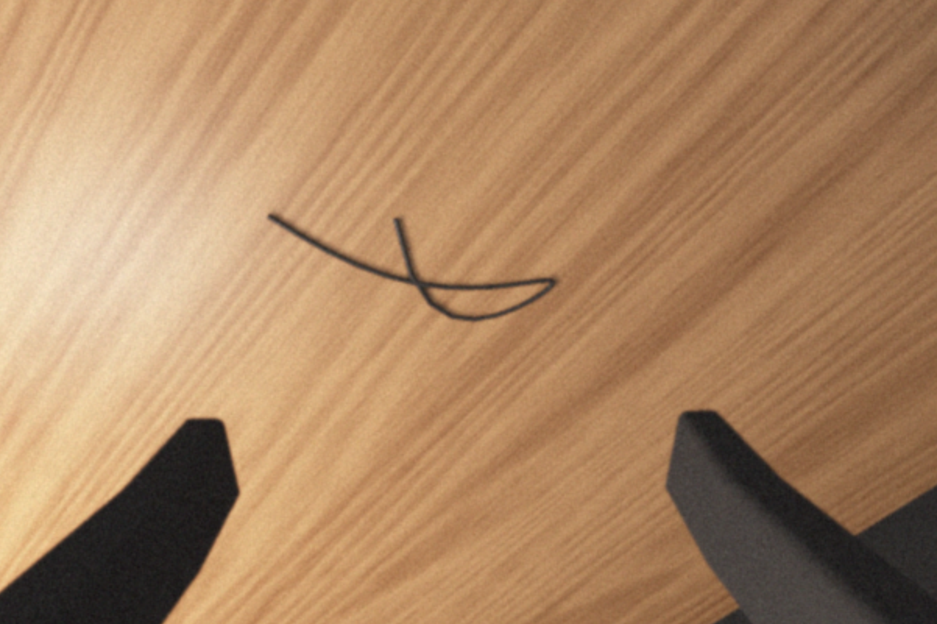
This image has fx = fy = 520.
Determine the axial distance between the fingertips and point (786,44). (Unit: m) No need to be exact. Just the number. 0.19
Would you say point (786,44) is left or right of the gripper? right
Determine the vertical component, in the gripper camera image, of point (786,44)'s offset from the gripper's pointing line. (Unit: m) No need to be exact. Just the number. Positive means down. -0.09
